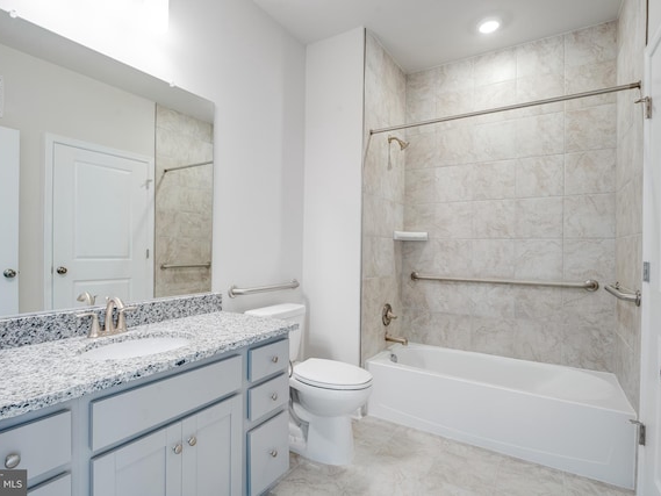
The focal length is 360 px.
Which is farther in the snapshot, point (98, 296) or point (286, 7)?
point (286, 7)

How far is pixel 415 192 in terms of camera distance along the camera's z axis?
3.08m

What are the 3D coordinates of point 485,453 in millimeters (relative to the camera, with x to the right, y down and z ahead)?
(872, 1166, 2054)

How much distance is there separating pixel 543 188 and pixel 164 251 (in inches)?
99.6

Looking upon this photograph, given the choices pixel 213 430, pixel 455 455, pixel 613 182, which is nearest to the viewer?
pixel 213 430

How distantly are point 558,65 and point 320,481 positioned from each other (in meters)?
3.08

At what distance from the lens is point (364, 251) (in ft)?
8.10

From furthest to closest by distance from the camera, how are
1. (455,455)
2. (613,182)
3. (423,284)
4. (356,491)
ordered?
(423,284) → (613,182) → (455,455) → (356,491)

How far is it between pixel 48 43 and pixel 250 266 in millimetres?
1367

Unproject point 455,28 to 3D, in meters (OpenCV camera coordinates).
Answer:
(0.85, -1.50, 2.47)

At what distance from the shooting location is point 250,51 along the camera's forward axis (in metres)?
2.19

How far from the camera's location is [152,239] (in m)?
1.64

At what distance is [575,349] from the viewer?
2.50 meters

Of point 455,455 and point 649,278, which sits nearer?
point 649,278

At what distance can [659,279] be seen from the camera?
4.12 feet

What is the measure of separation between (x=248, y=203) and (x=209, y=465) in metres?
1.38

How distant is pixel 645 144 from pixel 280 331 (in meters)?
1.68

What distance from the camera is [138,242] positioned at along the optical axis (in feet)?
5.19

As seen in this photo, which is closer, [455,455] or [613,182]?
[455,455]

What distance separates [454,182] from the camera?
9.58 feet

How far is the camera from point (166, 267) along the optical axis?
1705 mm

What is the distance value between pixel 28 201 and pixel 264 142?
1344 millimetres

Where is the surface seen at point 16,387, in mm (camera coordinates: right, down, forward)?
(-781, 347, 859)
